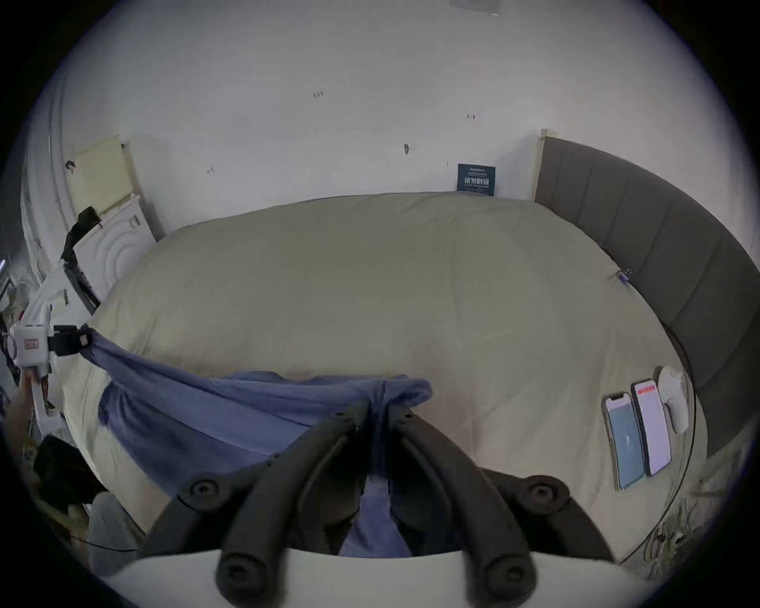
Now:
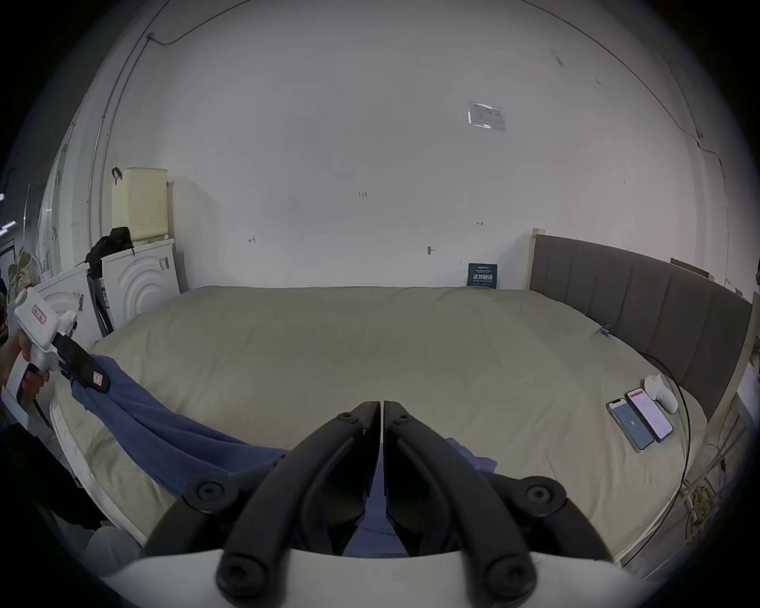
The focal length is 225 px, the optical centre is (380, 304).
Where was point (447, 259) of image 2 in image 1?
[431, 159]
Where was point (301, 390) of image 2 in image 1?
[212, 343]
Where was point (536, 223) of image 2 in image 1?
[545, 124]
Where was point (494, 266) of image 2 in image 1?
[491, 169]
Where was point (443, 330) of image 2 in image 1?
[399, 250]
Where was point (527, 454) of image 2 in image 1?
hidden
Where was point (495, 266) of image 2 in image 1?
[493, 169]
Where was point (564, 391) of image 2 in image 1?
[547, 367]
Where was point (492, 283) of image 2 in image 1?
[488, 189]
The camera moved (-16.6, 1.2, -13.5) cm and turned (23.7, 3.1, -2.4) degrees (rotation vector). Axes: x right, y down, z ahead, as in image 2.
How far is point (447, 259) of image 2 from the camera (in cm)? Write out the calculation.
Match in image 1: (431, 159)
Lens distortion: too large to triangulate
Estimated depth ≈ 112.2 cm
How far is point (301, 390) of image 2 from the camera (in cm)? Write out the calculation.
Match in image 1: (212, 343)
Lens distortion: too large to triangulate
Estimated depth ≈ 38.7 cm
